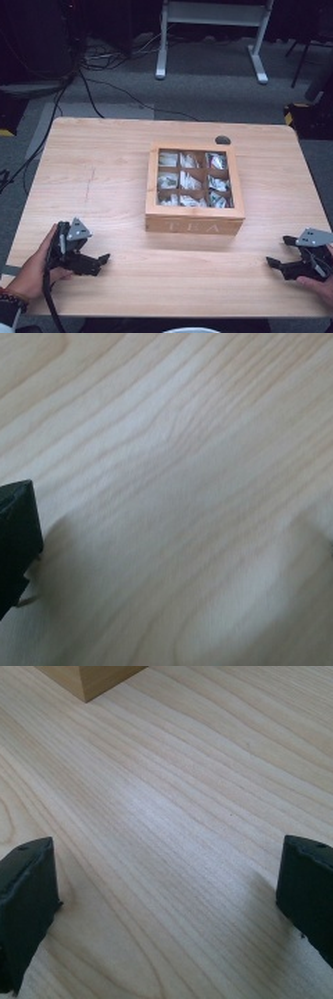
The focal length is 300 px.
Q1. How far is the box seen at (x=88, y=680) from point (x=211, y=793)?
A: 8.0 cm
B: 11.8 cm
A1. A

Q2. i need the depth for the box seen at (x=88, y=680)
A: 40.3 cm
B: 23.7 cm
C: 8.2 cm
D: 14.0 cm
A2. D

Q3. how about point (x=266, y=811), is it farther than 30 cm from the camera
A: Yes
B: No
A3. B

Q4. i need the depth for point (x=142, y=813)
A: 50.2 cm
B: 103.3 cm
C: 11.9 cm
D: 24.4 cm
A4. C

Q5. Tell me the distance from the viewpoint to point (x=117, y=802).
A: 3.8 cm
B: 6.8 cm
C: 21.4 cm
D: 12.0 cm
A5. D

